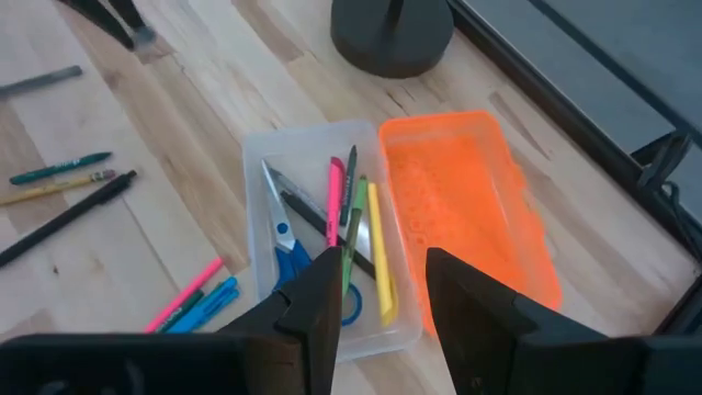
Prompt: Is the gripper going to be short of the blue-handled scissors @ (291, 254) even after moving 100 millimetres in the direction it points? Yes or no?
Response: Yes

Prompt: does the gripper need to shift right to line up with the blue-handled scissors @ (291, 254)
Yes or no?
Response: No

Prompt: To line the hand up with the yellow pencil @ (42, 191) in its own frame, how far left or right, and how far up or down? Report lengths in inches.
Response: Go 12 inches to the left and 2 inches down.

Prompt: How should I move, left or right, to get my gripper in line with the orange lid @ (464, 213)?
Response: Confirmed: right.

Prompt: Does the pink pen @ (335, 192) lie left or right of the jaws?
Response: For the pink pen @ (335, 192), it's left.

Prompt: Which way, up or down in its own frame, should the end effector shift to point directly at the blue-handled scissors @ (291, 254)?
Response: Move the gripper down.

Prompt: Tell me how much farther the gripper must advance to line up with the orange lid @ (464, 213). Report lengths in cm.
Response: I'd say 25 centimetres.

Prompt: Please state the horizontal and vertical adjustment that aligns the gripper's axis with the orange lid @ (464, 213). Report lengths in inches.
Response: To line the gripper up with the orange lid @ (464, 213) in its own frame, it should move 4 inches to the right and 4 inches down.

